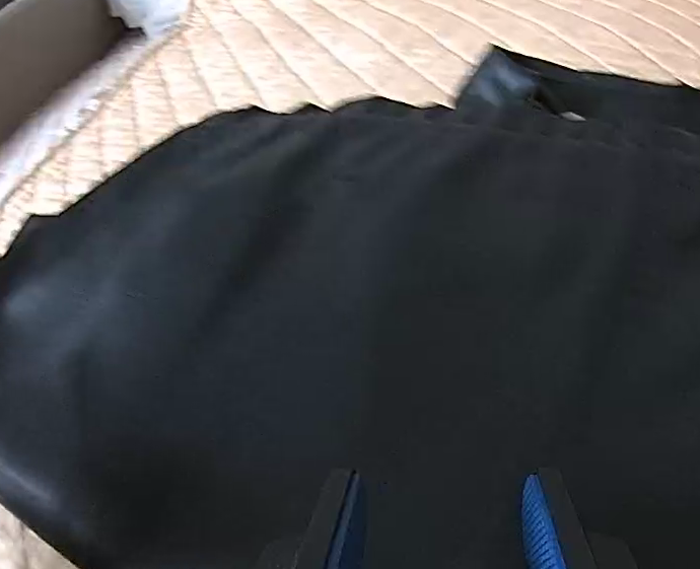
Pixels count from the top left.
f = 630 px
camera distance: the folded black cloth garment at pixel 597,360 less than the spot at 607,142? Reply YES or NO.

YES

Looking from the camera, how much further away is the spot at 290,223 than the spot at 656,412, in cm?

around 8.3 centimeters

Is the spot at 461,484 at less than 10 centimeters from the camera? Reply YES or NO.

NO

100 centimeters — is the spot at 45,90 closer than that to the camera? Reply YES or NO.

YES

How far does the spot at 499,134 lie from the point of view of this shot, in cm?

around 23.6 centimeters

